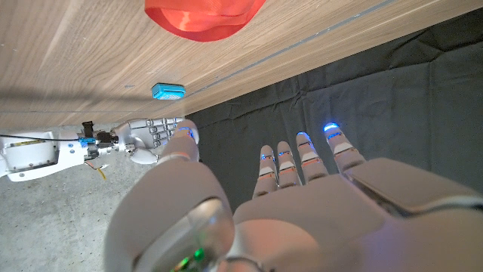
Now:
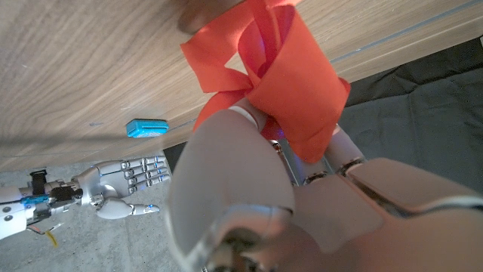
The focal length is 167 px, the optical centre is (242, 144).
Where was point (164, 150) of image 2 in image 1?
[187, 115]
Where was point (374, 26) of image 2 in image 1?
out of view
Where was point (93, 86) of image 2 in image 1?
[126, 53]
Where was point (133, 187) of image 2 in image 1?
[157, 141]
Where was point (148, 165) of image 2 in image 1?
[168, 125]
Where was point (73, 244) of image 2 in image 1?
[118, 185]
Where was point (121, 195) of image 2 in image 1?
[148, 146]
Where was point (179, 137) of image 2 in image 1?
[196, 103]
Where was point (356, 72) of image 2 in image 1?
[366, 38]
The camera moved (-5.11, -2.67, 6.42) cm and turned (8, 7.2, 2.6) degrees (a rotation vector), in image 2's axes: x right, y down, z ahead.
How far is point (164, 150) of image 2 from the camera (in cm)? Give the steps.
Match in image 1: (187, 115)
Lens distortion: small
Without the rotation = (187, 115) rotated by (-8, -7.2, -2.6) degrees = (163, 141)
Disparity in y = 141 - 150 = -9 px, too small to triangulate
Estimated depth ~ 102.9 cm
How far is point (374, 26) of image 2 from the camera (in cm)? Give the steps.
Match in image 1: out of view, so can't triangulate
Estimated depth ~ 25.4 cm
